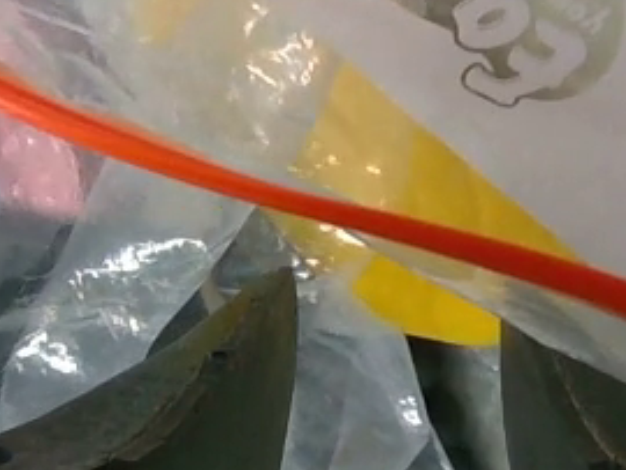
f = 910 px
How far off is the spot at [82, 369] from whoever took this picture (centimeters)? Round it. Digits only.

20

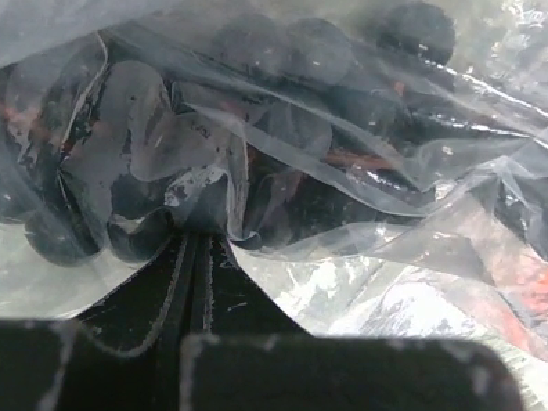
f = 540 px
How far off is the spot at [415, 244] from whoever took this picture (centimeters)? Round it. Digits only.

20

